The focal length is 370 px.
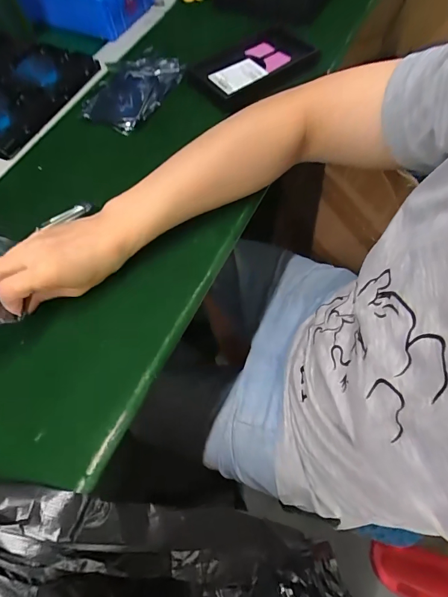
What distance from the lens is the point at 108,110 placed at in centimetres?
52.3

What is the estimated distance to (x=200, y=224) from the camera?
0.38 metres

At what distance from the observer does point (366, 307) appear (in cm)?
32.0

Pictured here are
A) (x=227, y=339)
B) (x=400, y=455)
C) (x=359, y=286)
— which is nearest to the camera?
(x=400, y=455)

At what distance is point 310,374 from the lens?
417 mm

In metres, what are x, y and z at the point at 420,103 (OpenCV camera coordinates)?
(0.143, -0.142, 0.271)

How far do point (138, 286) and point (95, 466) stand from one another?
0.560 ft

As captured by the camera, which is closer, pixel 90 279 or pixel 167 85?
pixel 90 279

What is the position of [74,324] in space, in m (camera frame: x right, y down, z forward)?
(-0.147, 0.026, 0.364)

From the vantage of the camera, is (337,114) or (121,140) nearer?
(337,114)

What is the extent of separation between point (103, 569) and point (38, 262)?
24.9 centimetres

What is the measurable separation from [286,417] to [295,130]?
0.34 m

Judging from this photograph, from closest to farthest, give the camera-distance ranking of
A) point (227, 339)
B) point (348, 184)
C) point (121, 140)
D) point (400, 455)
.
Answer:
point (400, 455) < point (121, 140) < point (348, 184) < point (227, 339)

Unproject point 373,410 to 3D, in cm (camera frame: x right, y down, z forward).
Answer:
(11.5, 8.6, 28.5)

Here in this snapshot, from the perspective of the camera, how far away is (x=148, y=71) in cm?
51.3

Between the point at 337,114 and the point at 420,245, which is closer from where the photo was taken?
the point at 420,245

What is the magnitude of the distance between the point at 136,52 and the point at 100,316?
1.557 feet

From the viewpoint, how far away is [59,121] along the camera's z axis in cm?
48.1

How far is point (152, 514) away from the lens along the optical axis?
0.32 m

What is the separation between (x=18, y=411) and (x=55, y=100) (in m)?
0.43

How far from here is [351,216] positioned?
690 mm

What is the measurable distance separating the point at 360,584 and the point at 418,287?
960 millimetres

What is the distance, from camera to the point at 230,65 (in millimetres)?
490
